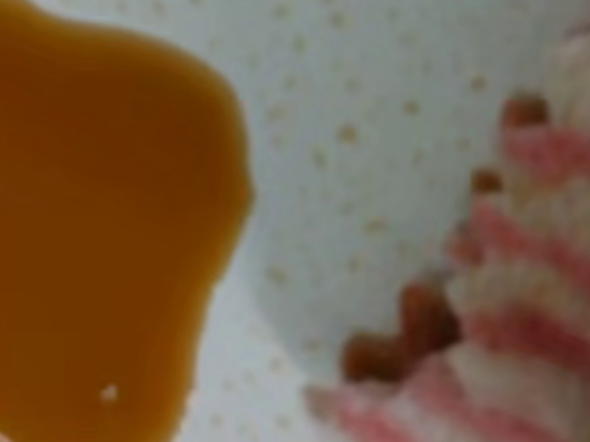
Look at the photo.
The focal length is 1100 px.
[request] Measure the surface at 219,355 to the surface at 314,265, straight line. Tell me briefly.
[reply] Approximately 1.9 cm.
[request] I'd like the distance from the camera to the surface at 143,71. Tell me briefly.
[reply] 15.8 cm, roughly.
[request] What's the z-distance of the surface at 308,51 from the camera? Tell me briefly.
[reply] Roughly 15.7 cm from the viewpoint.
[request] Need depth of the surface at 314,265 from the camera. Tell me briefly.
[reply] Around 15.8 cm.
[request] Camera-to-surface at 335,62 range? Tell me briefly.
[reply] 15.6 cm.
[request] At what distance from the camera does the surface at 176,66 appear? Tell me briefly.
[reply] Looks like 15.8 cm.
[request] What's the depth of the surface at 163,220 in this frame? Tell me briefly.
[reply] 15.9 cm from the camera.
